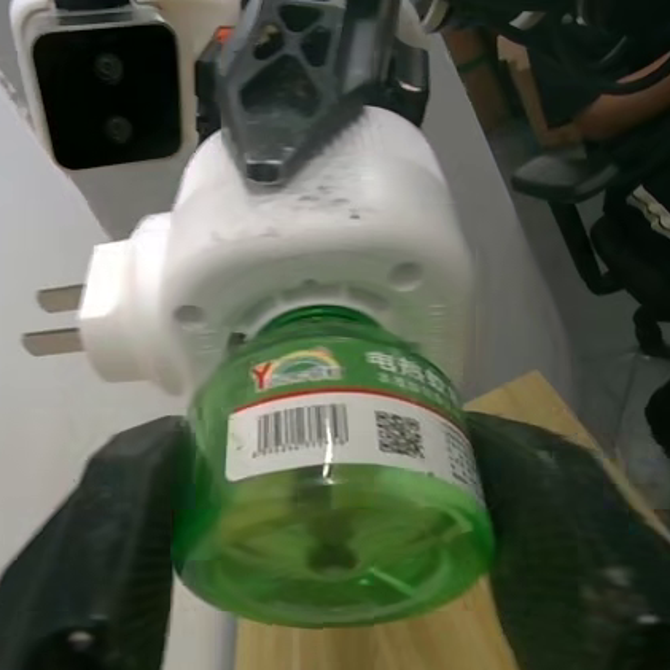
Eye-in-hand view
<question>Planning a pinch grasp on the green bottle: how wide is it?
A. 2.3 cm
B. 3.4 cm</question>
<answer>B.</answer>
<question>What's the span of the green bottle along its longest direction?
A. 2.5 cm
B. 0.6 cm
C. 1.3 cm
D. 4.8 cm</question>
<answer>D.</answer>
